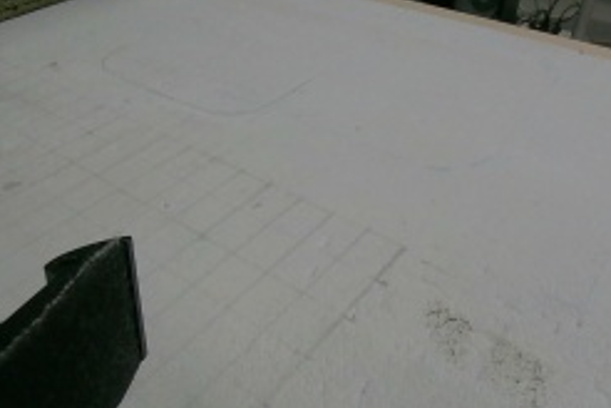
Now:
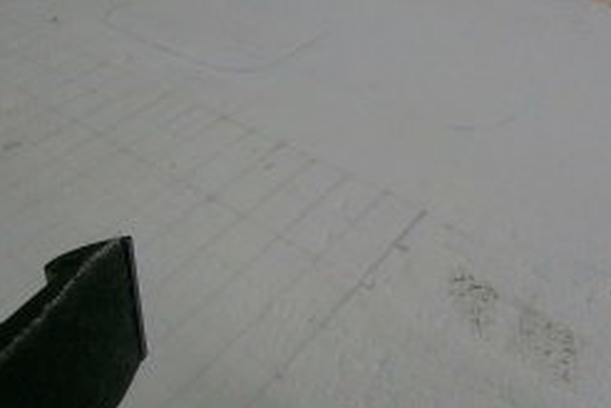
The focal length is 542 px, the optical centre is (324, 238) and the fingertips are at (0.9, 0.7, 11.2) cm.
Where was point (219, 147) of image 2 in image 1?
[210, 187]
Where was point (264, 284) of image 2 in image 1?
[252, 318]
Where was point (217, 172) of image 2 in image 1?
[208, 212]
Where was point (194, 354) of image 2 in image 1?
[186, 385]
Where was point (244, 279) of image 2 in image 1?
[233, 313]
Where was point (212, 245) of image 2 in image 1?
[202, 280]
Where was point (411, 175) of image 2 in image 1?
[391, 213]
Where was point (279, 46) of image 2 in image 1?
[268, 90]
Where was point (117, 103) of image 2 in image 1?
[114, 144]
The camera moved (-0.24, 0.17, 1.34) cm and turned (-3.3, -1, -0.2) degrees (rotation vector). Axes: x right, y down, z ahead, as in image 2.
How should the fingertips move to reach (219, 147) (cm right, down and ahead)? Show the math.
In image 1: (210, 187)
Lens distortion: small
Corrected for the turn = (210, 187) rotated by (3.3, 1, 0.2) degrees = (219, 155)
Parallax in y = 155 - 147 = 8 px, too small to triangulate
Estimated depth ≈ 25.7 cm
Right of the camera = (x - centre x) · depth / focal length = (219 - 324) · 25.7 / 542 = -5.0 cm
Down from the camera = (y - centre y) · depth / focal length = (147 - 238) · 25.7 / 542 = -4.3 cm
From the fingertips = (right, down, depth) - fingertips = (-5.0, -4.3, 25.7) - (0.9, 0.7, 11.2) = (-5.9, -5.0, 14.5) cm
If I closed now, would that point be between the fingertips? no
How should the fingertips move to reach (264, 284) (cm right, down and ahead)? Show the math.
In image 1: (252, 318)
Lens distortion: small
Corrected for the turn = (252, 318) rotated by (3.3, 1, 0.2) degrees = (262, 286)
Parallax in x = 262 - 264 = -2 px, too small to triangulate
Estimated depth ≈ 19.8 cm
Right of the camera = (x - centre x) · depth / focal length = (264 - 324) · 19.8 / 542 = -2.2 cm
Down from the camera = (y - centre y) · depth / focal length = (284 - 238) · 19.8 / 542 = 1.7 cm
From the fingertips = (right, down, depth) - fingertips = (-2.2, 1.7, 19.8) - (0.9, 0.7, 11.2) = (-3.1, 1.0, 8.6) cm
If I closed now, would that point be between the fingertips? no
